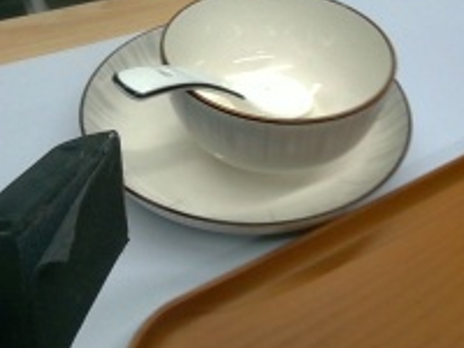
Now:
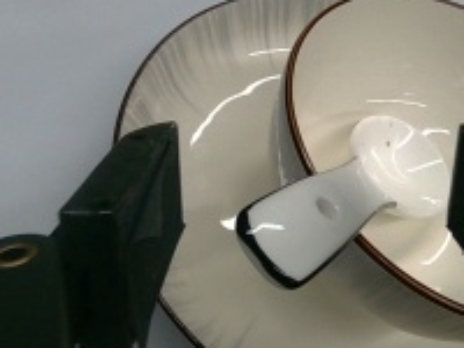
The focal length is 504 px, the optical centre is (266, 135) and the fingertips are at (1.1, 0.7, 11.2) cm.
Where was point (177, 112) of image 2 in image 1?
[114, 122]
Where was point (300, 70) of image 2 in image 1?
[172, 51]
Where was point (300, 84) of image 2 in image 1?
[174, 59]
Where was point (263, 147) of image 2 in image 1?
[175, 119]
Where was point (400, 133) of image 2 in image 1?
[266, 77]
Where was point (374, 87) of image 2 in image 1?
[234, 52]
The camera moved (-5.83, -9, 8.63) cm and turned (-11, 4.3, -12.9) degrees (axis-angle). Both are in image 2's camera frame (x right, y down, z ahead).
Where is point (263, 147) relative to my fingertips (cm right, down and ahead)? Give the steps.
Match in image 1: (175, 119)
Lens distortion: small
With the camera's turn undone = (175, 119) rotated by (11, -4.3, 12.9) degrees = (150, -6)
Disparity in y = -6 - 147 = -153 px
Pixels from centre = -6 - 135 = -141 px
Depth = (focal length · move down - pixels from centre · move ahead) / disparity = (504 · (-9) - (-141) · 8.63) / (-153) = (-4536 - (-1216.83)) / (-153) = -3319.17 / (-153) = 21.7 cm
Right of the camera = (x - centre x) · depth / focal length = (263 - 266) · 21.7 / 504 = -0.1 cm
Down from the camera = (y - centre y) · depth / focal length = (147 - 135) · 21.7 / 504 = 0.5 cm
Offset = (right, down, depth) - fingertips = (-0.1, 0.5, 21.7) - (1.1, 0.7, 11.2) = (-1.2, -0.2, 10.5) cm
If I closed now, would that point be between the fingertips? no
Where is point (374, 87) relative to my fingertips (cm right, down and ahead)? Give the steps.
Match in image 1: (234, 52)
Lens distortion: small
With the camera's turn undone = (234, 52) rotated by (11, -4.3, 12.9) degrees = (225, -62)
Disparity in x = 225 - 374 = -149 px
Pixels from centre = 225 - 266 = -41 px
Depth = (focal length · move right - pixels from centre · move ahead) / disparity = (504 · (-5.83) - (-41) · 8.63) / (-149) = (-2938.32 - (-353.83)) / (-149) = -2584.49 / (-149) = 17.3 cm
Right of the camera = (x - centre x) · depth / focal length = (374 - 266) · 17.3 / 504 = 3.7 cm
Down from the camera = (y - centre y) · depth / focal length = (87 - 135) · 17.3 / 504 = -1.6 cm
Offset = (right, down, depth) - fingertips = (3.7, -1.6, 17.3) - (1.1, 0.7, 11.2) = (2.6, -2.3, 6.1) cm
If I closed now, would that point be between the fingertips? no
